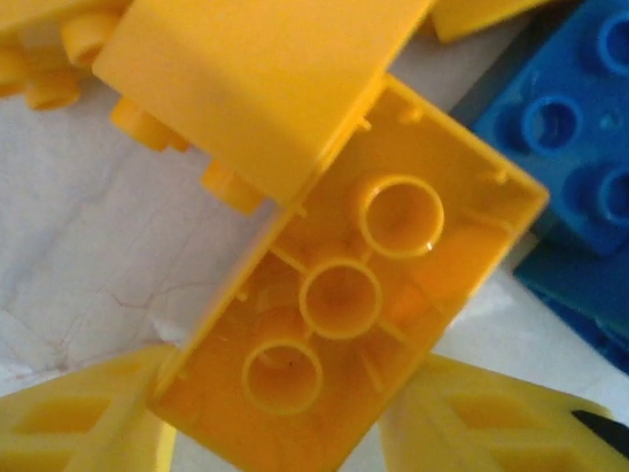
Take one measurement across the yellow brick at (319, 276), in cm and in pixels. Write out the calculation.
Real size ≈ 3.0 cm
Endpoints: (264, 233), (422, 356)
Size in pixels = √((422 - 264)² + (356 - 233)²) = 200 px
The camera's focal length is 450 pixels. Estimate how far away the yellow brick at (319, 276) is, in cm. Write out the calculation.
Distance = focal length · real size / size in pixels = 450 · 3.0 / 200 = 6.8 cm
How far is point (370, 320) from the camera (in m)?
0.07
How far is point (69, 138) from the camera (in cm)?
9.0
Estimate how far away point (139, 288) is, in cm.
9.3
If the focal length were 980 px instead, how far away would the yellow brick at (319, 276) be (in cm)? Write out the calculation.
Distance = focal length · real size / size in pixels = 980 · 3.0 / 200 = 14.7 cm
